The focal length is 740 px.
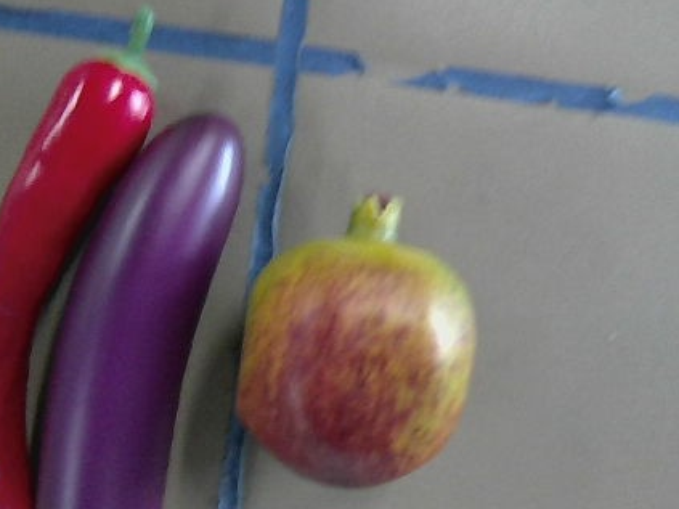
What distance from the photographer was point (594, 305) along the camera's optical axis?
0.992 ft

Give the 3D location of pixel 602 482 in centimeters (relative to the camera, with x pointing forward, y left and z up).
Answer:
(29.9, -10.6, -9.2)

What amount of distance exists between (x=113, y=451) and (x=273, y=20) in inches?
6.88

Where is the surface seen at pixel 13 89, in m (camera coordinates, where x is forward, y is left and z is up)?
(0.287, 0.126, 0.064)

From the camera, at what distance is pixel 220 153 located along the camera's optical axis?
0.264m

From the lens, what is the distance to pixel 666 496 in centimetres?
30.1

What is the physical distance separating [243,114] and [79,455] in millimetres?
141

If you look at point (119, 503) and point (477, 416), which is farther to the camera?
point (477, 416)

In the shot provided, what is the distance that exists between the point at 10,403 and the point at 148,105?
12.0cm

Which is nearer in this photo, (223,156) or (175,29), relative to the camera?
(223,156)

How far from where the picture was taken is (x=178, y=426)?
0.929ft

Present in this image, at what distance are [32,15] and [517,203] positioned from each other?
0.205 meters

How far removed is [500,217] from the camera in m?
0.301

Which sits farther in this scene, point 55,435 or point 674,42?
point 674,42

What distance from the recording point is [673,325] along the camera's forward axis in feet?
0.999

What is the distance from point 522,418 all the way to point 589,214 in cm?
8.7

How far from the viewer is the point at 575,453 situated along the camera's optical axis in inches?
11.75

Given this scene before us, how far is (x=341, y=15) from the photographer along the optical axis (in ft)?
0.983

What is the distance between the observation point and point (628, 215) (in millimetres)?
305

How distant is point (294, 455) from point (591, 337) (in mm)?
141

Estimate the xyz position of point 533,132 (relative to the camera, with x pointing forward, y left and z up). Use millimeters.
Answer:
(304, -78, 49)
